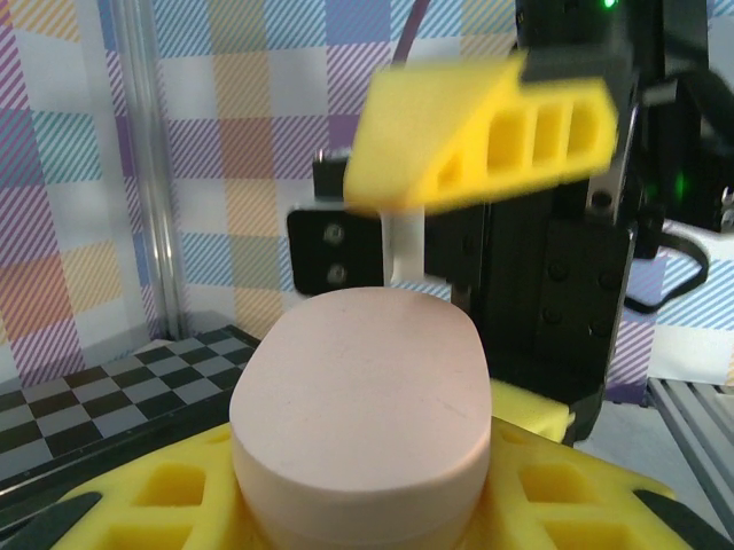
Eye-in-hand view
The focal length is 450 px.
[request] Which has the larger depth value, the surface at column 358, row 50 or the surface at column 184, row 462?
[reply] The surface at column 358, row 50
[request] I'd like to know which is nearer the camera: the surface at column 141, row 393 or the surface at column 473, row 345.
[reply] The surface at column 473, row 345
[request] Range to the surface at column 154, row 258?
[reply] Around 0.735 metres
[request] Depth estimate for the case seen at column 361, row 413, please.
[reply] Around 0.061 metres
